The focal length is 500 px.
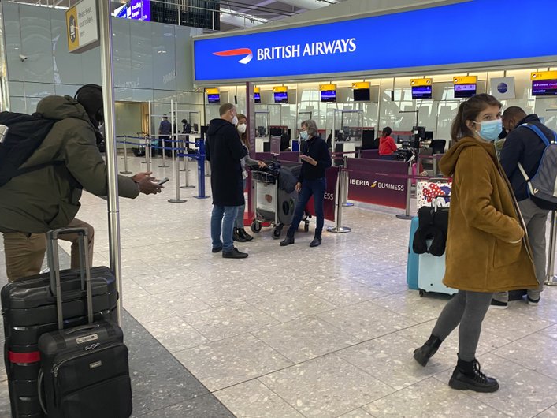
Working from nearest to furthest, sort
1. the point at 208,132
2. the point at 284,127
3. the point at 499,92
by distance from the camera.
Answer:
the point at 208,132
the point at 499,92
the point at 284,127

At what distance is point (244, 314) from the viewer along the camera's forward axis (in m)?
3.96

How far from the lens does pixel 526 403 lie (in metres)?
2.72

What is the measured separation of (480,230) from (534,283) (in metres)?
0.43

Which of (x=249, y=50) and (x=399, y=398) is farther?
(x=249, y=50)

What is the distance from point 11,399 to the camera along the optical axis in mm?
2176

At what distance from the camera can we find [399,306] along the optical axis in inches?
164

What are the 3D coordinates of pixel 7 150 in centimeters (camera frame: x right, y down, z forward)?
(-131, -28, 244)

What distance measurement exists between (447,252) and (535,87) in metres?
10.9

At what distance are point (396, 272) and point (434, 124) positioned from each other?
416 inches

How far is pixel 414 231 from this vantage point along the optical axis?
4.48 meters

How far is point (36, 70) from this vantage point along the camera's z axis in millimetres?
17918

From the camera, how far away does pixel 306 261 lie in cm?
554

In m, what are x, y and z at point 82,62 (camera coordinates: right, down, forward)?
(-7.32, -5.46, 18.76)

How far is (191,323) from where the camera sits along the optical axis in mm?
3773

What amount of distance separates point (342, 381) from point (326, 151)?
3556 millimetres

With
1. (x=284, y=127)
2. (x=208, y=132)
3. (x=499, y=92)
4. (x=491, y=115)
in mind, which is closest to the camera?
(x=491, y=115)

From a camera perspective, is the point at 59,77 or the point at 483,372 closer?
the point at 483,372

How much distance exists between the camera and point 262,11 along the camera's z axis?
85.4 ft

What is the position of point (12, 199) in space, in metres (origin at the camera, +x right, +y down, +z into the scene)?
(-1.35, -0.05, 2.56)

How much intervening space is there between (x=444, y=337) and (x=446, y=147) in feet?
39.2

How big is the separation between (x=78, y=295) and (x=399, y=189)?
6.96 metres

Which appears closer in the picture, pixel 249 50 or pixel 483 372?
pixel 483 372
